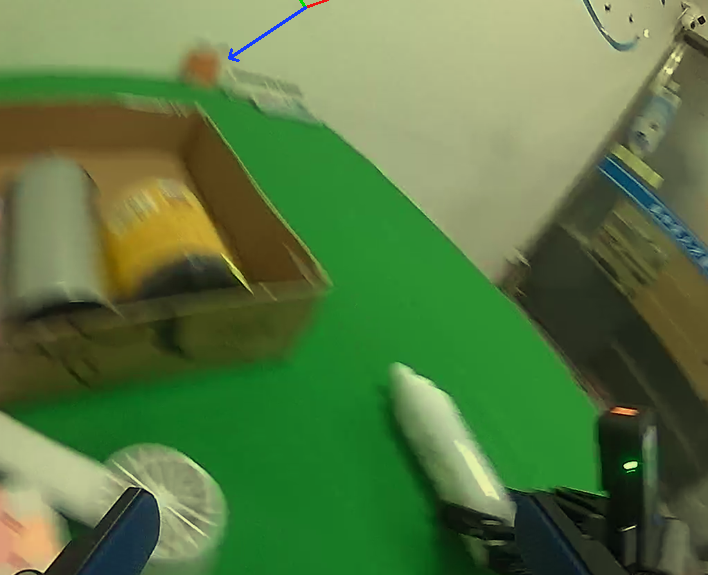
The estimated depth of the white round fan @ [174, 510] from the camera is 150 millimetres.
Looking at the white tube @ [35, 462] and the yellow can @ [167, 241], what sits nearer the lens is the white tube.
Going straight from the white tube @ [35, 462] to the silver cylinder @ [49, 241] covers 122 millimetres.
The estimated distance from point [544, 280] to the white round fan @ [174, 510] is 2493 millimetres.
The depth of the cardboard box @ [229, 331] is 270 millimetres.
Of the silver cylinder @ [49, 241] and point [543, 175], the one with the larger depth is point [543, 175].
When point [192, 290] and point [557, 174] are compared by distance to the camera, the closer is point [192, 290].
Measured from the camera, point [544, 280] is 2338 millimetres away.
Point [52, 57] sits 655 millimetres from the camera.
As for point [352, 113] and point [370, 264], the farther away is point [352, 113].
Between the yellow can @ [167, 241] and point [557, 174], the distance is 2145 millimetres.
